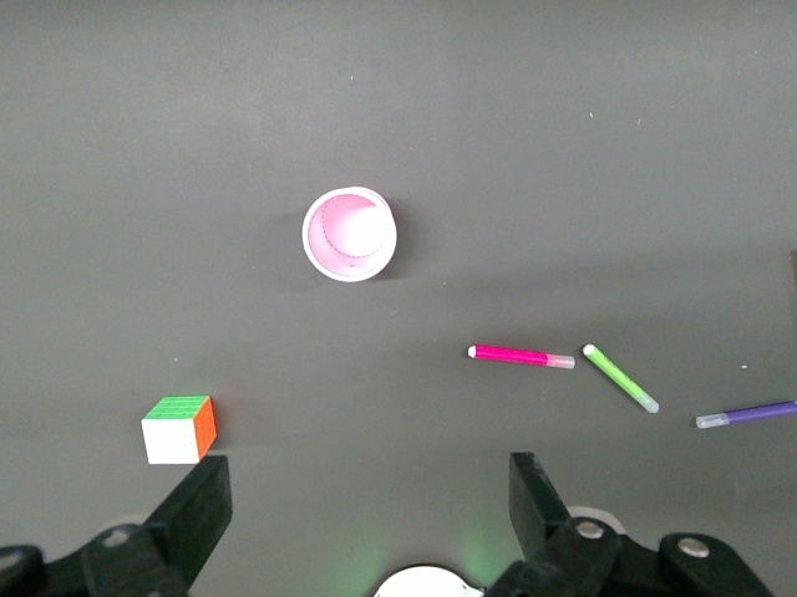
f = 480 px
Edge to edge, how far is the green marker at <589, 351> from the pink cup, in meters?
around 0.27 m

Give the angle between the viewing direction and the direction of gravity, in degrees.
around 16°

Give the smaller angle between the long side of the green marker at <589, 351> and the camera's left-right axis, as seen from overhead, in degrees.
around 41°

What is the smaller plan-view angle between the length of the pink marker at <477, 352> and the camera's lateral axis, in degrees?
around 8°

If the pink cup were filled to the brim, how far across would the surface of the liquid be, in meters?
around 0.08 m

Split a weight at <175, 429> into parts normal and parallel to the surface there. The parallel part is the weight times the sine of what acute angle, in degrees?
around 4°

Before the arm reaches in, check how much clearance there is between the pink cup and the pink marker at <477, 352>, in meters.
around 0.16 m

